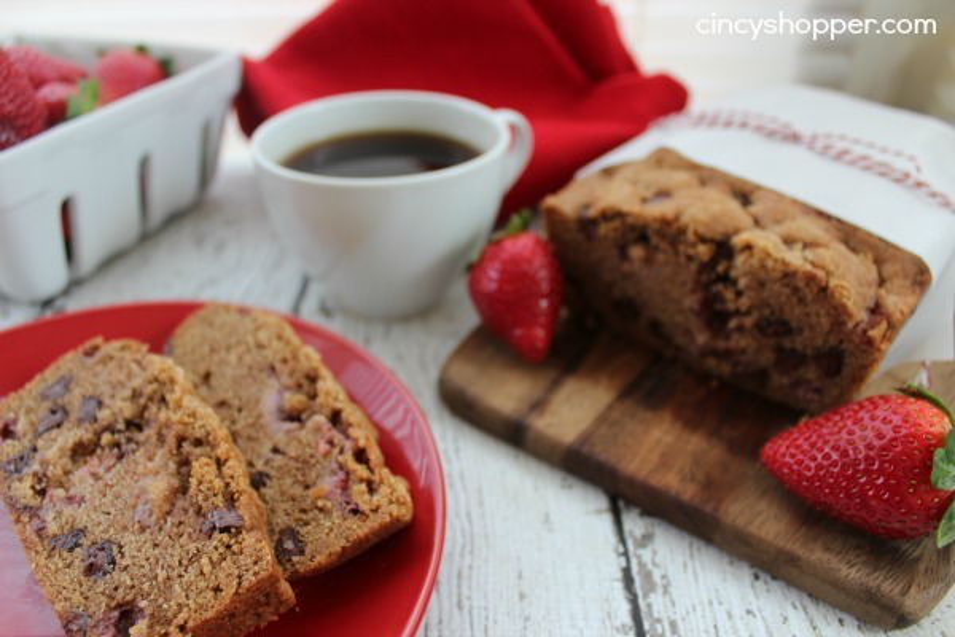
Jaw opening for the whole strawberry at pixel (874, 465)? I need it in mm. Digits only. 37
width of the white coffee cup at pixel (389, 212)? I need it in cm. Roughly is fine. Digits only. 9
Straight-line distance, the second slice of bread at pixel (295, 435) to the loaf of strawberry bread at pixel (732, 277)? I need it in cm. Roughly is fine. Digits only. 14
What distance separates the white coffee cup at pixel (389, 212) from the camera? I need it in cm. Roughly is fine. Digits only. 44
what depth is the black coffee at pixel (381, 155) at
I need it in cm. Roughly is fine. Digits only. 48
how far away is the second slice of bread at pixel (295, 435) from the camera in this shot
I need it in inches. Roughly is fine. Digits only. 15
